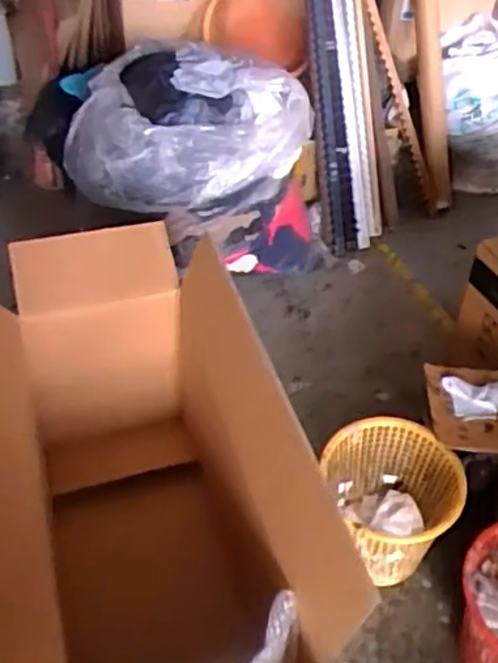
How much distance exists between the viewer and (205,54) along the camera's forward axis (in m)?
1.849

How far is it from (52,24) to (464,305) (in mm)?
1572

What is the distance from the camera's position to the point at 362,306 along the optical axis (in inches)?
81.98

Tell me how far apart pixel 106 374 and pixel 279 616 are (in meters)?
0.725

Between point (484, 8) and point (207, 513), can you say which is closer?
point (207, 513)

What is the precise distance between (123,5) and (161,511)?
5.350 ft

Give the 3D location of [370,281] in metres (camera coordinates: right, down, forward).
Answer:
(0.354, -0.146, 2.147)

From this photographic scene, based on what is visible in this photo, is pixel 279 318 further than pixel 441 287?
No

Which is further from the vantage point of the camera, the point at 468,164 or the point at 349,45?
the point at 468,164

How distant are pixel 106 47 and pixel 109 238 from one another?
3.777ft

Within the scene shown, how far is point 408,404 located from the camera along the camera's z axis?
179.7cm

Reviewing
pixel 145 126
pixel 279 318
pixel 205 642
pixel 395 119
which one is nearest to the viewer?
pixel 205 642

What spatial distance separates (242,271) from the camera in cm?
204.4

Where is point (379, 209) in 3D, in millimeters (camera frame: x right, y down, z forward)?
(402, -375, 2255)

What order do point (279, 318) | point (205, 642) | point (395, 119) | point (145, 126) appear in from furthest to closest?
1. point (395, 119)
2. point (279, 318)
3. point (145, 126)
4. point (205, 642)

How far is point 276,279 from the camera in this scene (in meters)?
2.098

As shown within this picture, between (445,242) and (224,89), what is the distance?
0.861 m

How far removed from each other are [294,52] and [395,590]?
160.3 centimetres

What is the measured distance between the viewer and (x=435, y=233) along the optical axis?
2.278m

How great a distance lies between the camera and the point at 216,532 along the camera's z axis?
1503 mm

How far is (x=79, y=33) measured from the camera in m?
2.373

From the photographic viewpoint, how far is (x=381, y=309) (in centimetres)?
207.6

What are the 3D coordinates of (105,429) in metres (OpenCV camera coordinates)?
(-0.309, 0.210, 1.672)
